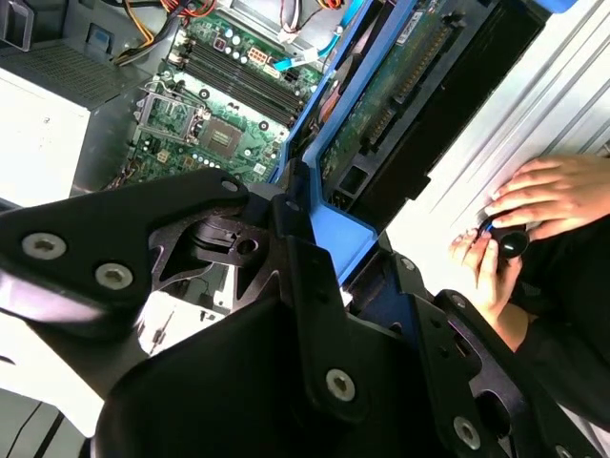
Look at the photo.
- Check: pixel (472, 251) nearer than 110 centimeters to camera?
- yes
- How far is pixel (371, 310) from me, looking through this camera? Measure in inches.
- 4.9 inches
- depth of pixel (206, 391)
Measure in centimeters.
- 6.1 centimeters
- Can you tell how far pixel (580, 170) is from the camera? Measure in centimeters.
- 46.2 centimeters
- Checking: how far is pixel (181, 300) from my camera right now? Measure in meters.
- 0.376 meters
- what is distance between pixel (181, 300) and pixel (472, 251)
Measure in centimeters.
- 37.8 centimeters
